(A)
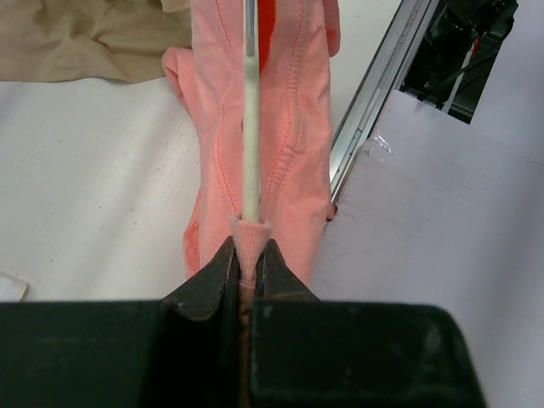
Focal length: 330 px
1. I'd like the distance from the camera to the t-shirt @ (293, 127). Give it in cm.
17.4 centimetres
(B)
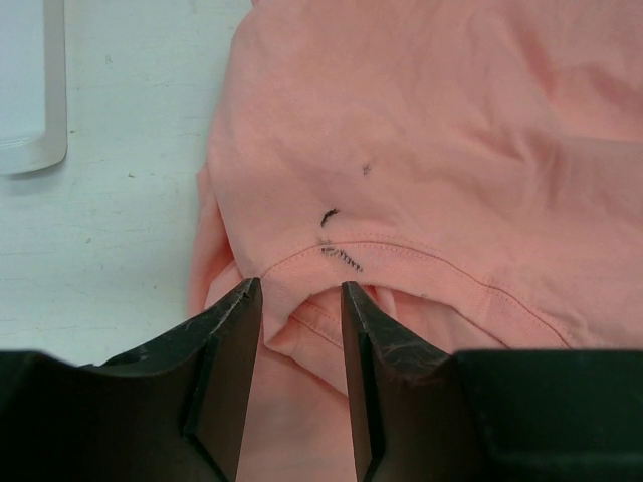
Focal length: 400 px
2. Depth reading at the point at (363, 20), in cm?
22.3 centimetres
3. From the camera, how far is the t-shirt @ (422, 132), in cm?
21.2 centimetres
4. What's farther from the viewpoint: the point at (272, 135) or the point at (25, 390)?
The point at (272, 135)
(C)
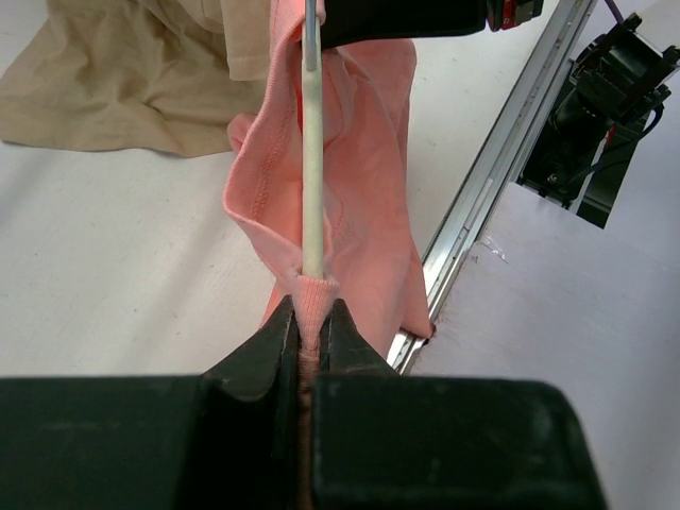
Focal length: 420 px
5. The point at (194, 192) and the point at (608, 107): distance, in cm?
45.6 centimetres
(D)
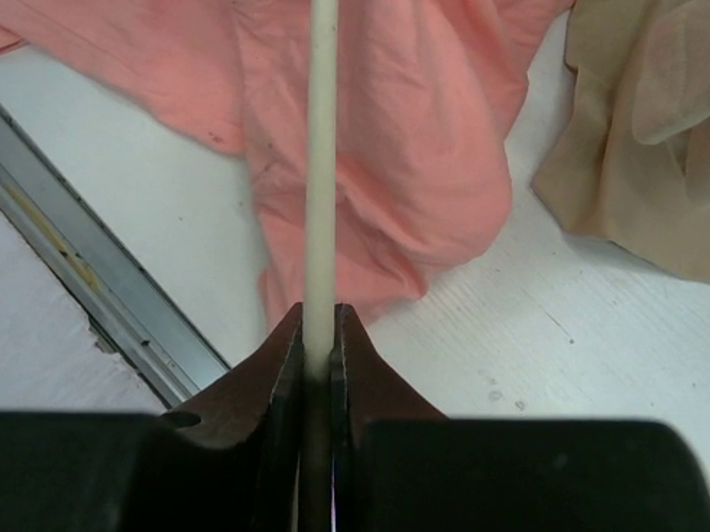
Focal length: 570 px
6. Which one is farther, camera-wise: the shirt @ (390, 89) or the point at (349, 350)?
The shirt @ (390, 89)
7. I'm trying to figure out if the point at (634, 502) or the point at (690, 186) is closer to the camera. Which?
The point at (634, 502)
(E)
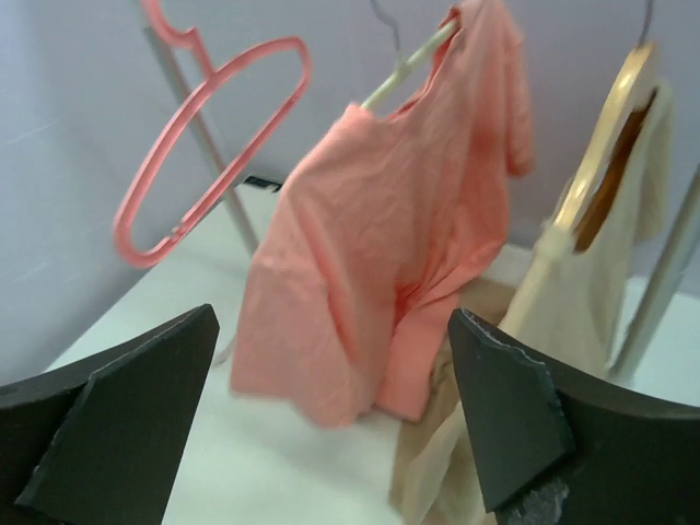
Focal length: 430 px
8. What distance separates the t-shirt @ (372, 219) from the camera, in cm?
43.6 centimetres
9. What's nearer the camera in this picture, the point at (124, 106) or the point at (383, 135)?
The point at (383, 135)
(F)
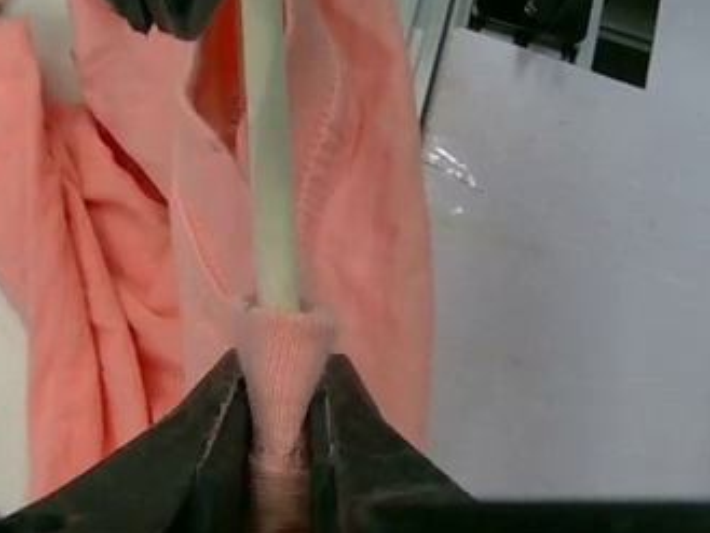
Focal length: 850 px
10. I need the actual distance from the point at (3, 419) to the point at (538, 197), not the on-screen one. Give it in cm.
31.2 centimetres
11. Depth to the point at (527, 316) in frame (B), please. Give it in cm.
18.9 centimetres
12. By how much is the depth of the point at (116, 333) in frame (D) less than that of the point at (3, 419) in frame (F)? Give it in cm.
7.5 centimetres
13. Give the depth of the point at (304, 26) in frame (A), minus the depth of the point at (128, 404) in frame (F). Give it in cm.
-22.0 centimetres
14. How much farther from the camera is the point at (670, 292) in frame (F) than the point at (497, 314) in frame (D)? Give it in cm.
15.3 centimetres
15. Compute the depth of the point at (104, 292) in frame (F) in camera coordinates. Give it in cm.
40.3 centimetres
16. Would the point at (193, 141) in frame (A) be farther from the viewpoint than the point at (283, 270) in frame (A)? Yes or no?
Yes
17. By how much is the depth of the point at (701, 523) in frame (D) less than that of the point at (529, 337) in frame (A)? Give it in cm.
40.1 centimetres
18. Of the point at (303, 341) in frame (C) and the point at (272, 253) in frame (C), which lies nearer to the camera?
The point at (303, 341) in frame (C)
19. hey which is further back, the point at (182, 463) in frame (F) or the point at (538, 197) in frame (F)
The point at (538, 197) in frame (F)
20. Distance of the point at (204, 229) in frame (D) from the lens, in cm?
34.5 centimetres
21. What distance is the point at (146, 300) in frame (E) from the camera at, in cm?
81.8 centimetres
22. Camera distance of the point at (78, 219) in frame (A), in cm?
45.9 centimetres
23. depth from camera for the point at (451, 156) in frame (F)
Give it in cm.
48.7 centimetres
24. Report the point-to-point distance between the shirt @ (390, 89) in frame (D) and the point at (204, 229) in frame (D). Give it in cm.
14.6 centimetres
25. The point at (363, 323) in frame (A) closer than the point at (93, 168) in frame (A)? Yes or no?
Yes
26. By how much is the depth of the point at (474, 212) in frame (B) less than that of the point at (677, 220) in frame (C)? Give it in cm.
28.7 centimetres
